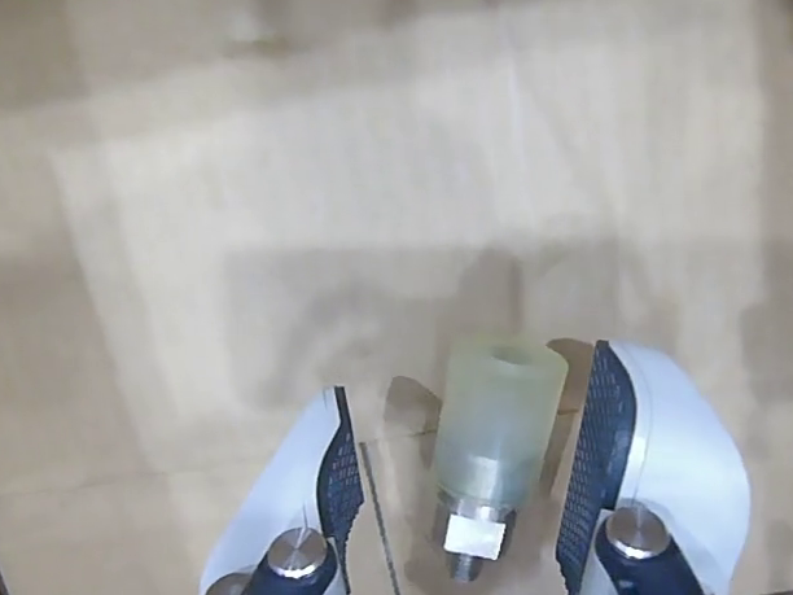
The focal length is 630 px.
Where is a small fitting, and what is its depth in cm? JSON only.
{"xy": [490, 464], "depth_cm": 13.8}
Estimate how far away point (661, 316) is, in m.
0.158
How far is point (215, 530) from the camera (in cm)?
16.7
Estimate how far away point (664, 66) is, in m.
0.141
